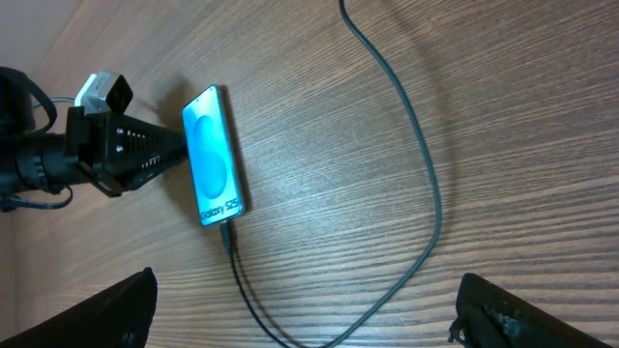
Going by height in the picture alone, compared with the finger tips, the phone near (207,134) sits higher.
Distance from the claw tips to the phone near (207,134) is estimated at 27.7 cm.
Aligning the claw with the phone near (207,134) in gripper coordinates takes 10.9 cm to the left and 3.2 cm down.
